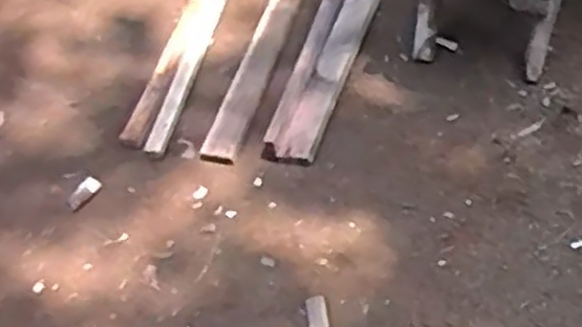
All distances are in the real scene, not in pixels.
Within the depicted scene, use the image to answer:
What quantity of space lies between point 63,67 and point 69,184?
49.1 cm

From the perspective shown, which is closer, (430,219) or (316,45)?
(430,219)

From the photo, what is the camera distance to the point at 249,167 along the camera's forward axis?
83.76 inches

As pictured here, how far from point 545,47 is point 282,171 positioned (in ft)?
2.78

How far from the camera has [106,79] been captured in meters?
2.44

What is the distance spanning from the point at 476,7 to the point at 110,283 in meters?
1.30

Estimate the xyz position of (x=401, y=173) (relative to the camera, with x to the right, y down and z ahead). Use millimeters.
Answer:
(297, 25, 2007)

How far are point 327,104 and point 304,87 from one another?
0.08m

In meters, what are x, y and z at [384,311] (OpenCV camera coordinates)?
(0.219, 0.352, 1.745)

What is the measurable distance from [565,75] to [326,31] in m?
0.74

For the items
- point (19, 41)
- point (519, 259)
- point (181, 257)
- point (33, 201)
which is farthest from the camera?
point (19, 41)

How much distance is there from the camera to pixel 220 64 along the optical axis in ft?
7.83

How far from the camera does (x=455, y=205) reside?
1898mm

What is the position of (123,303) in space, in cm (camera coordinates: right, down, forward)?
(-40.7, 34.8, 191.4)

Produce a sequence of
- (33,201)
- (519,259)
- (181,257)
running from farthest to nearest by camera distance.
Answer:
(33,201) > (181,257) > (519,259)

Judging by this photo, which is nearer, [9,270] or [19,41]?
[9,270]

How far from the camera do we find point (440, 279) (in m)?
1.76

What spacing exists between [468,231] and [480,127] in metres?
0.37

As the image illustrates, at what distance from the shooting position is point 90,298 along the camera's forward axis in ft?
6.39

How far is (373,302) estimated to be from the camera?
1.76 metres

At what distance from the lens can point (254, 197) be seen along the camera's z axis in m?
2.07

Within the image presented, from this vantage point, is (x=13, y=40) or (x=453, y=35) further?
(x=13, y=40)

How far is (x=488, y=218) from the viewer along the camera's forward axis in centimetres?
185.4
